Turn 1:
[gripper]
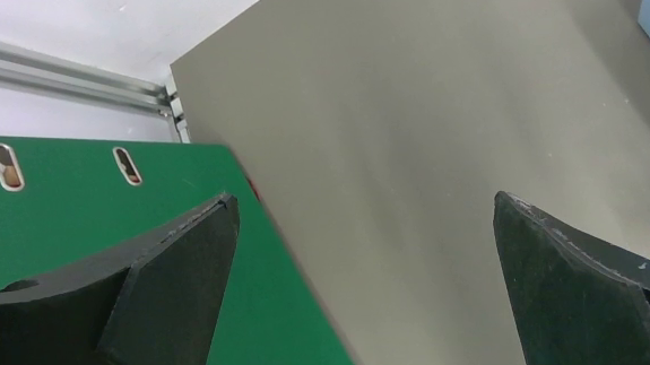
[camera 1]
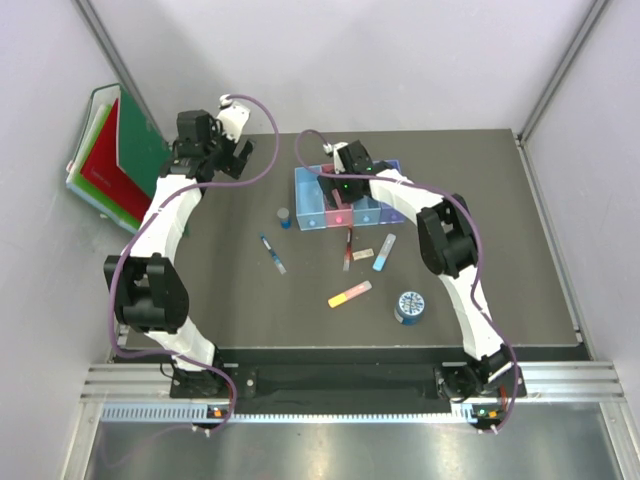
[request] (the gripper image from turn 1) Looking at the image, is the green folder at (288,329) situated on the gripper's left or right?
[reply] left
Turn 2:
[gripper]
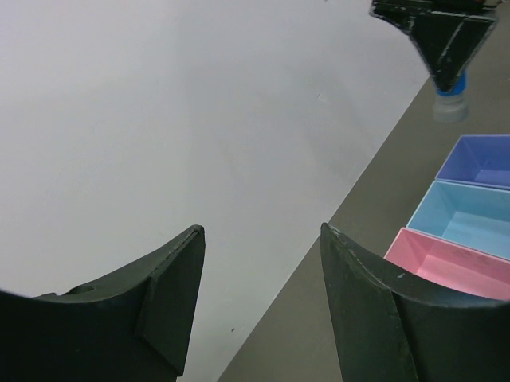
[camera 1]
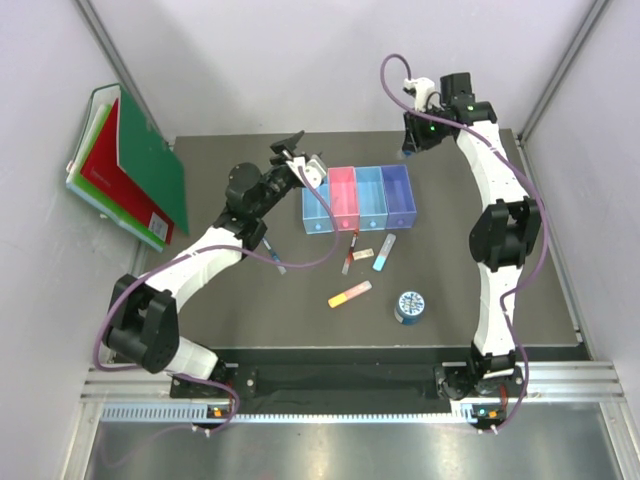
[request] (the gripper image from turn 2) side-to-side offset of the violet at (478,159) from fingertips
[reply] right: 11.6 inches
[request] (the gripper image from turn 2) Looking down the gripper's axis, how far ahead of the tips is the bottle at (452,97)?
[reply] about 7.9 inches
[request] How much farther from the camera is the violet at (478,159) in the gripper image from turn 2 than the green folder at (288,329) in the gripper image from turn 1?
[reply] 2.6 inches
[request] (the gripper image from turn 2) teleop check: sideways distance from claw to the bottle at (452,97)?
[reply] right: 7.8 inches
